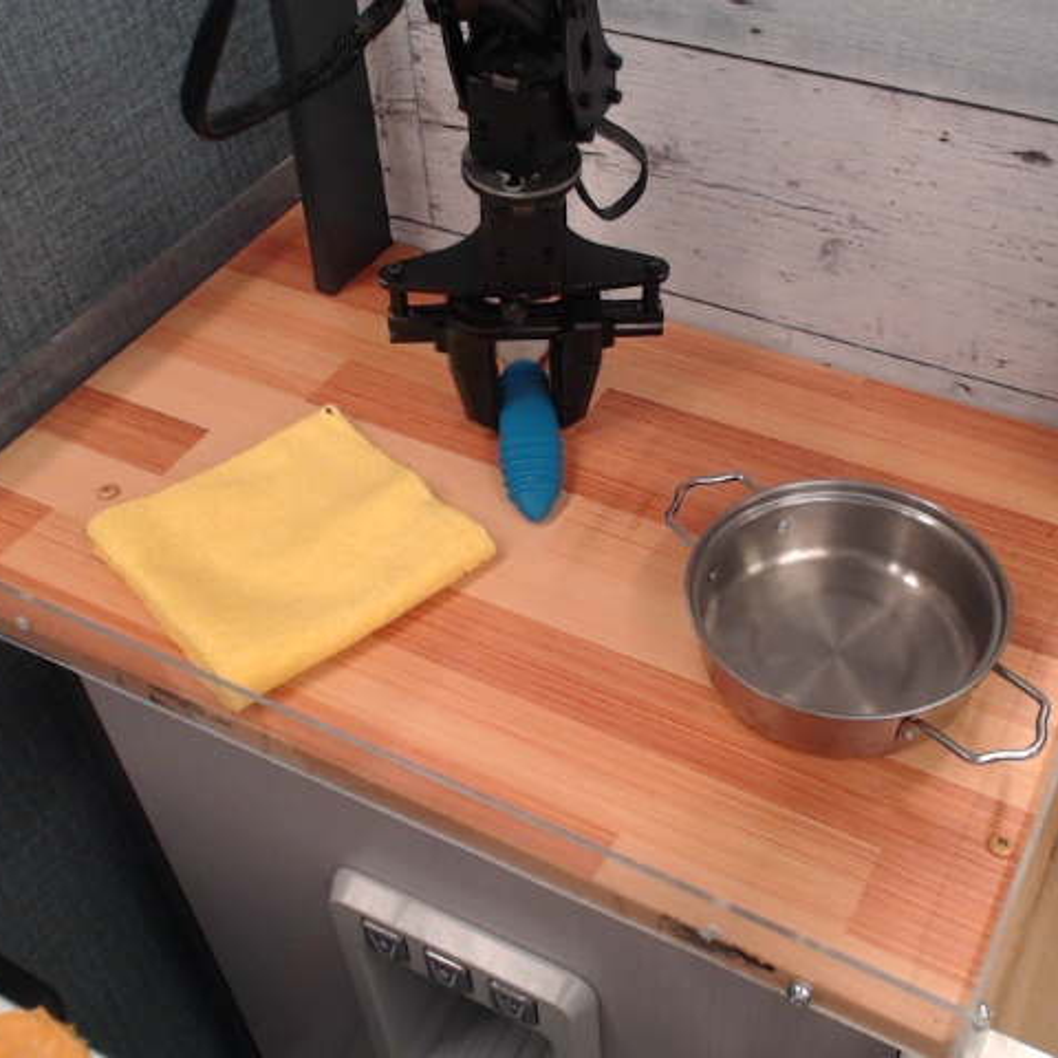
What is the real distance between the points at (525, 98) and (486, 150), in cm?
2.6
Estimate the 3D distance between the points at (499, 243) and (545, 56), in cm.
6.4
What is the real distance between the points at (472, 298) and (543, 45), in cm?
9.5
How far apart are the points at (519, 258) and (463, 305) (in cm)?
3.2
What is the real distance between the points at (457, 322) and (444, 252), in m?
0.027
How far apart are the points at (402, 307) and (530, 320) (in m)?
0.046
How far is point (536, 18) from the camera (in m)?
0.382
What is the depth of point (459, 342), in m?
0.483
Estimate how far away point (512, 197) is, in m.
0.434
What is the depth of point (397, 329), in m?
0.488
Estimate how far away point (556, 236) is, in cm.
45.6
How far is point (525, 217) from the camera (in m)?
0.449
